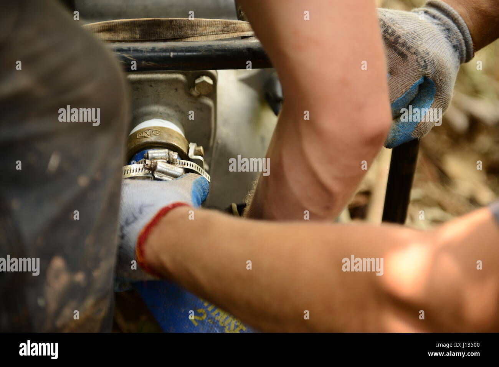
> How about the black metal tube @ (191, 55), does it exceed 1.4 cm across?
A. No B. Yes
B
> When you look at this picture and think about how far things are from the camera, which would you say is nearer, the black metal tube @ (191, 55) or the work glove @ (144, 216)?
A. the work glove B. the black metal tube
A
